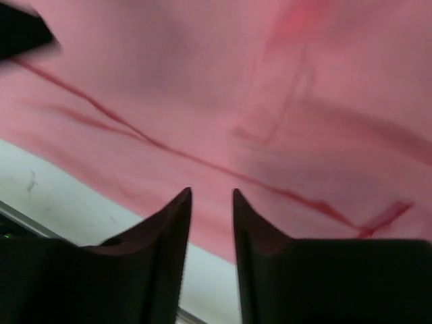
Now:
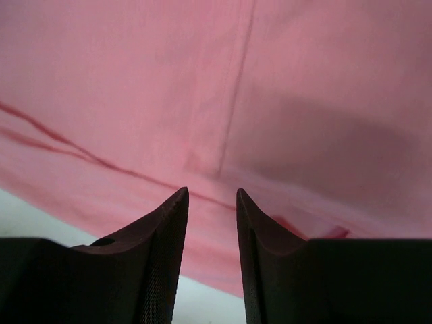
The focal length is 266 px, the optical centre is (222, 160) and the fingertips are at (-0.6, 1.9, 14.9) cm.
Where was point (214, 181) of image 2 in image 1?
[261, 163]
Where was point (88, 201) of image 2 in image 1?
[134, 180]
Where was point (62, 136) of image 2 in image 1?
[117, 115]
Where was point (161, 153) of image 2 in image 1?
[212, 134]
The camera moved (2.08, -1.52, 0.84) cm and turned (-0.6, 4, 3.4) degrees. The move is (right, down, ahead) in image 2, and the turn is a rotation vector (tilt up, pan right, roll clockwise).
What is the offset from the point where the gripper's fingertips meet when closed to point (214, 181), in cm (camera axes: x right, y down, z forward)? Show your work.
In image 1: (261, 163)
Lens distortion: small
Corrected for the turn = (261, 163) rotated by (0.6, -4, -3.4) degrees = (242, 158)
Disparity in x = 242 − 214 = 28 px
Pixels from centre = 242 − 222 = 20 px
Depth = (focal length × move right − pixels from centre × move ahead) / disparity = (266 × 2.08 − 20 × 0.84) / 28 = (553.28 − 16.8) / 28 = 536.48 / 28 = 19.2 cm
Right of the camera = (x − centre x) × depth / focal length = (214 − 222) × 19.2 / 266 = -0.6 cm
Down from the camera = (y − centre y) × depth / focal length = (181 − 160) × 19.2 / 266 = 1.5 cm
From the fingertips = (right, down, depth) − fingertips = (-0.6, 1.5, 19.2) − (-0.6, 1.9, 14.9) = (0.0, -0.4, 4.3) cm
Between the fingers? no
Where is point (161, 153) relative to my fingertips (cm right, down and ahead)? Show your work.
In image 1: (212, 134)
Lens distortion: small
Corrected for the turn = (212, 134) rotated by (0.6, -4, -3.4) degrees = (192, 132)
Disparity in x = 192 − 161 = 31 px
Pixels from centre = 192 − 222 = -30 px
Depth = (focal length × move right − pixels from centre × move ahead) / disparity = (266 × 2.08 − (-30) × 0.84) / 31 = (553.28 − (-25.2)) / 31 = 578.48 / 31 = 18.7 cm
Right of the camera = (x − centre x) × depth / focal length = (161 − 222) × 18.7 / 266 = -4.3 cm
Down from the camera = (y − centre y) × depth / focal length = (153 − 160) × 18.7 / 266 = -0.5 cm
From the fingertips = (right, down, depth) − fingertips = (-4.3, -0.5, 18.7) − (-0.6, 1.9, 14.9) = (-3.7, -2.4, 3.8) cm
Between the fingers? no
